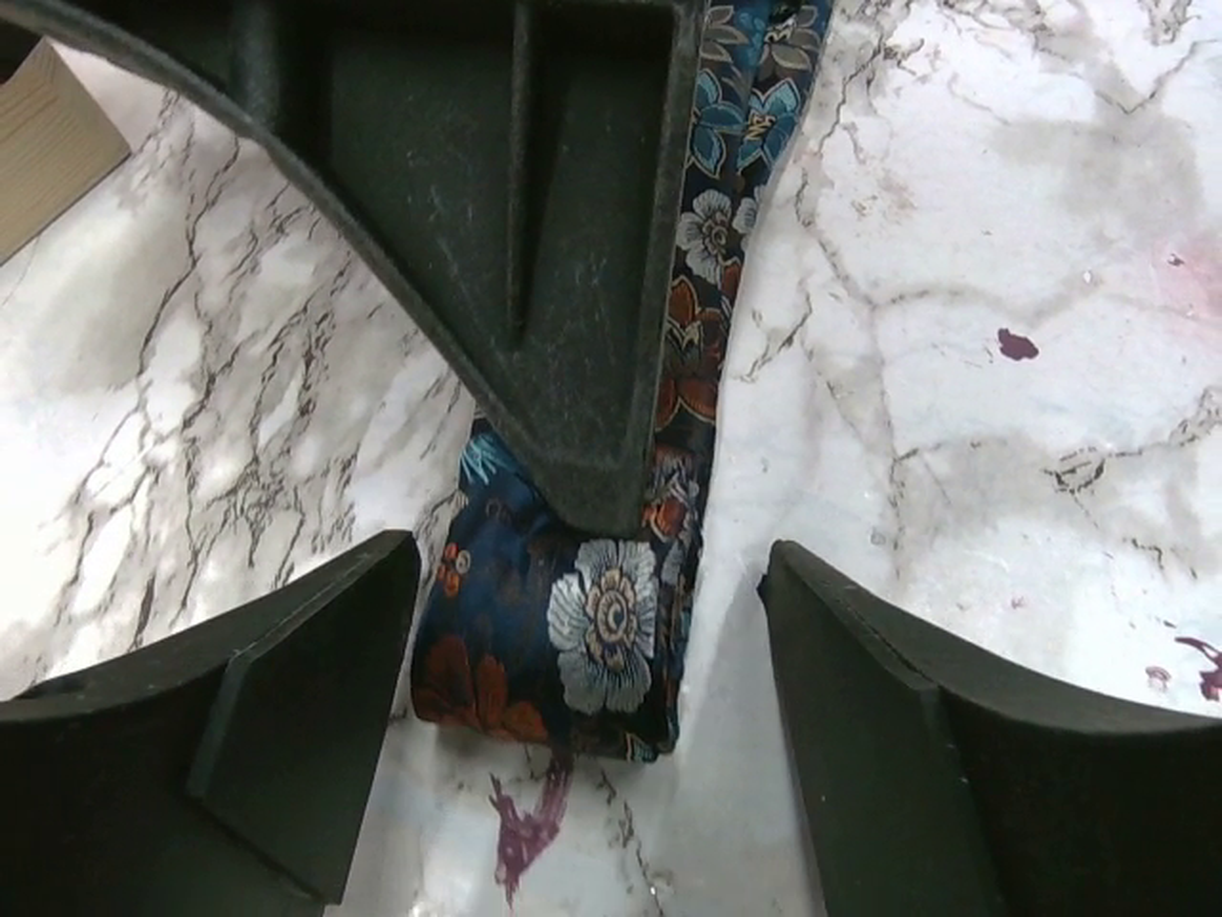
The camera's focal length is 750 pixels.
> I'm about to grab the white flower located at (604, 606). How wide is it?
1.6 cm, roughly.
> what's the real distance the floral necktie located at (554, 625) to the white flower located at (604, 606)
Roughly 0.8 cm.
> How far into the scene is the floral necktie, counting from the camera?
Around 11.5 cm.
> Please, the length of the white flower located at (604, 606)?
Best guess, 2.6 cm.
